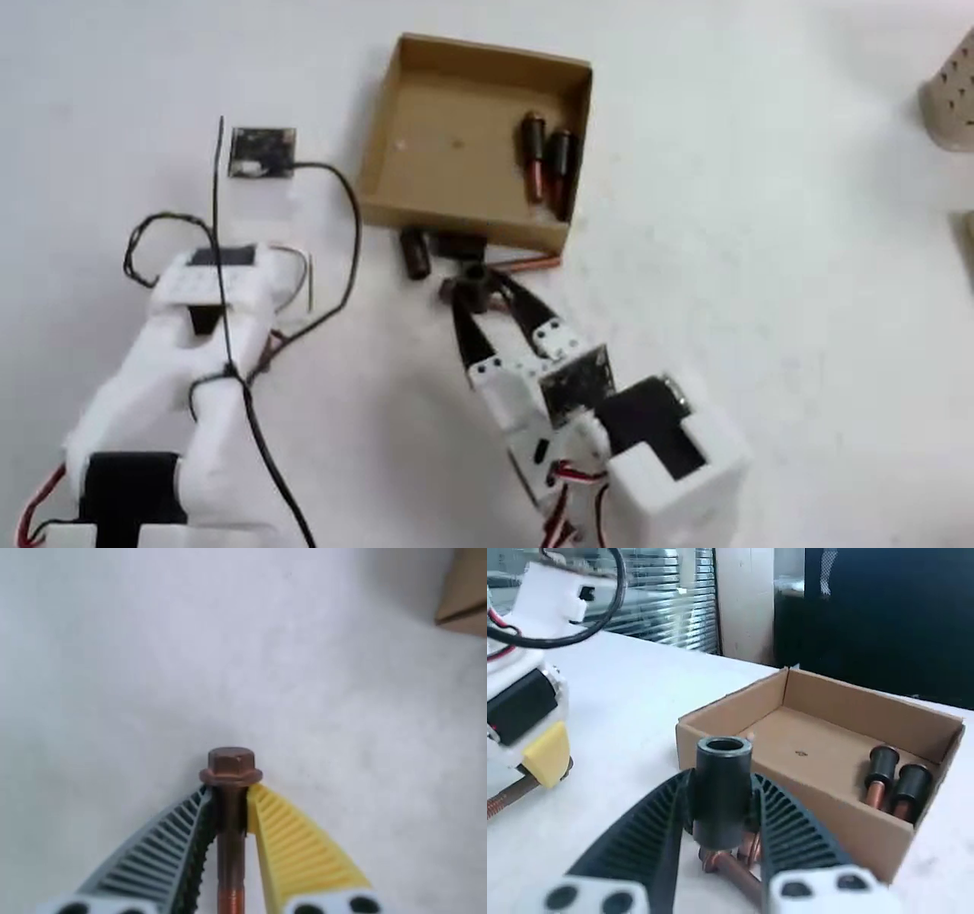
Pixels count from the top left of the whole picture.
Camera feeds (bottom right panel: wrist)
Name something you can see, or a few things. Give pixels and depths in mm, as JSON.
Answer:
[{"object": "black cylindrical sleeve", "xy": [725, 756], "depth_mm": 112}]

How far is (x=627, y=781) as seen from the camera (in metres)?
0.269

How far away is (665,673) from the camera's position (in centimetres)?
50.9

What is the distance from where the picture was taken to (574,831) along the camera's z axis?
0.717 feet

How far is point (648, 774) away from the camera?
278 mm

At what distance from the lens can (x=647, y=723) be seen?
36.2 centimetres

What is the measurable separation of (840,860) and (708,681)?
419 millimetres

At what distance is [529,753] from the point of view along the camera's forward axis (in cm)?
19.7

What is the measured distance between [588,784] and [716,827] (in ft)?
0.583

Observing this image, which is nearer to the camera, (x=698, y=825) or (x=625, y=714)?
(x=698, y=825)

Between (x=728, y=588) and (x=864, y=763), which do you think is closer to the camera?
(x=864, y=763)

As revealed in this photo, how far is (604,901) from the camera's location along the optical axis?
0.071 metres

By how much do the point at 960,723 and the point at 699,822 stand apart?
257mm

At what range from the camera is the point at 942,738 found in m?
0.296

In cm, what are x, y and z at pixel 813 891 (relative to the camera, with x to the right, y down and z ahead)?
(1.6, 3.4, 7.4)

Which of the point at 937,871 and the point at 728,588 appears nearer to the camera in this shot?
the point at 937,871

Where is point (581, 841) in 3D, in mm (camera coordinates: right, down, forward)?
(-96, 67, 211)

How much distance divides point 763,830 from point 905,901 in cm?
13.7
